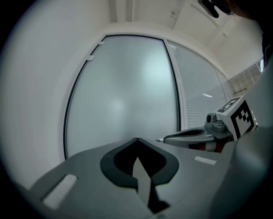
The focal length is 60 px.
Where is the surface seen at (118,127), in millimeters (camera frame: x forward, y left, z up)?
(381, 110, -115)

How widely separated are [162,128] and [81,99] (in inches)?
24.32

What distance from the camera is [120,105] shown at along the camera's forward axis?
40.7 centimetres

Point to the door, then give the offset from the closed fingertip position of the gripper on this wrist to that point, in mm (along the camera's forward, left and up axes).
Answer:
(124, 94), offset (313, 90, 150)

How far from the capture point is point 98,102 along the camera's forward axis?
0.40 meters

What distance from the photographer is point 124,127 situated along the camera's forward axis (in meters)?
0.38

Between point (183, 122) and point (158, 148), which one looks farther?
point (183, 122)

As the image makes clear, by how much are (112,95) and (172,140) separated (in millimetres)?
412

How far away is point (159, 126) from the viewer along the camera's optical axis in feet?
1.29

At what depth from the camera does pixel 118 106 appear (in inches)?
15.94

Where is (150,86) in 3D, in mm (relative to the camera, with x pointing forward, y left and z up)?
(444, -99, 155)

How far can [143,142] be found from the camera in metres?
0.09

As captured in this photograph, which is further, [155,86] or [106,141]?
[155,86]

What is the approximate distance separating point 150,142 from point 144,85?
41.6 cm

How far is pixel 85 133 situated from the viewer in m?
0.35

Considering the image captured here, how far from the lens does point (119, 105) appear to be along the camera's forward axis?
0.41 meters

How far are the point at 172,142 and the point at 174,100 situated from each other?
0.40 meters
